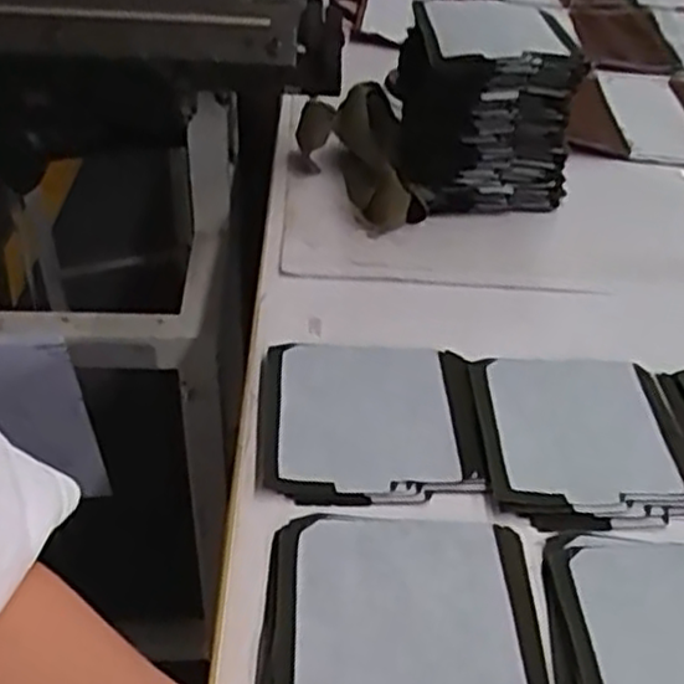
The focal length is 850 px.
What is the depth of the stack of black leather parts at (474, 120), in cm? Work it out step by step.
Edges: (487, 0), (487, 214)
Physical size: about 19.2 cm
Size in the image = 214 - 0 = 214 px
Depth = focal length * physical size / size in the image = 850 * 19.2 / 214 = 76.3 cm
